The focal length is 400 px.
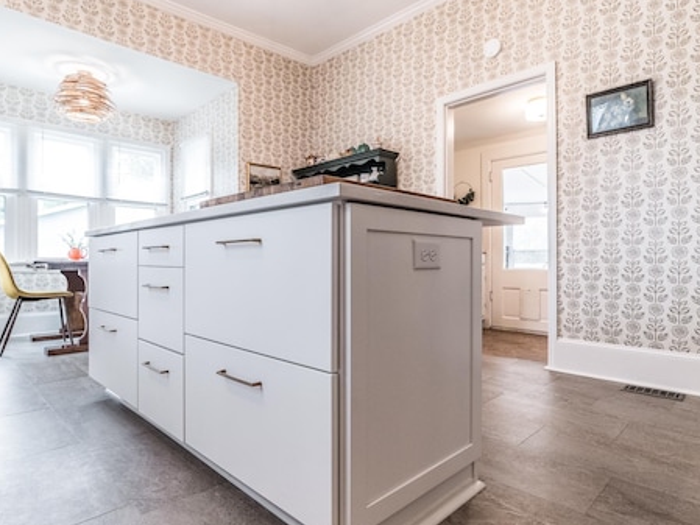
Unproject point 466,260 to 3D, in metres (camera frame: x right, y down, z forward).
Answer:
(0.33, -0.01, 1.13)

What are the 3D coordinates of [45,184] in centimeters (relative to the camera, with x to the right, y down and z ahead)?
(-324, -84, 428)

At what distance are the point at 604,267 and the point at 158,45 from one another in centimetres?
382

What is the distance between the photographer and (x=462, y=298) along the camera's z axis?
113cm

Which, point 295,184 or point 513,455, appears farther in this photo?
point 513,455

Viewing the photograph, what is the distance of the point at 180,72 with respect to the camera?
12.0 feet

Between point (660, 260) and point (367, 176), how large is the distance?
2.22 m

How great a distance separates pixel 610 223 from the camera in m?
2.39

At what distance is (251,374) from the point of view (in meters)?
1.02

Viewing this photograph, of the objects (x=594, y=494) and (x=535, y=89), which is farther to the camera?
(x=535, y=89)

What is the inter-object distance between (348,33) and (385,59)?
1.75 ft

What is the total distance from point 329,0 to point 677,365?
3.57 m

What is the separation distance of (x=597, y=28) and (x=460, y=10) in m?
1.09

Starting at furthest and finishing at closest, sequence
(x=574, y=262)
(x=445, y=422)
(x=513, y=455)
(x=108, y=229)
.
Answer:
(x=574, y=262), (x=108, y=229), (x=513, y=455), (x=445, y=422)

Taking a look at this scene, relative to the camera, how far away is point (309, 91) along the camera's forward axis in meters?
4.40

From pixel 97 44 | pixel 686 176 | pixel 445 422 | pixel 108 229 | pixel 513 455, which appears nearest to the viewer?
pixel 445 422

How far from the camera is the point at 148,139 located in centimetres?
499

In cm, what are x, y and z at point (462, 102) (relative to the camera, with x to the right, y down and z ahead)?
(89, -128, 309)

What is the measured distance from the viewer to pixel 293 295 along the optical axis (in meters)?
0.90

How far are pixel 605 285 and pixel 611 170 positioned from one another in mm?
703

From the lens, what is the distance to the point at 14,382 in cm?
237

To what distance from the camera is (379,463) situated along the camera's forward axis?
0.90 meters

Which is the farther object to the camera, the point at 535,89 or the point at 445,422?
the point at 535,89
